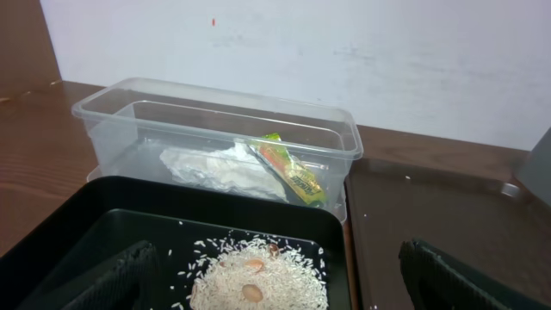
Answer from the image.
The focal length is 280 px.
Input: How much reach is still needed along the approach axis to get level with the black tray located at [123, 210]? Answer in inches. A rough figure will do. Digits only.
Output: 7
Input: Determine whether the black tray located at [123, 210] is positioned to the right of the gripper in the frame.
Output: nope
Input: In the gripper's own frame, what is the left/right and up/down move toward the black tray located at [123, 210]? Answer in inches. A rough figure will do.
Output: left 7 and down 5
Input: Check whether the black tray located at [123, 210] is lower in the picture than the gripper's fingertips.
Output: nope
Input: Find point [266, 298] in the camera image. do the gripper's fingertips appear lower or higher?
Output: higher
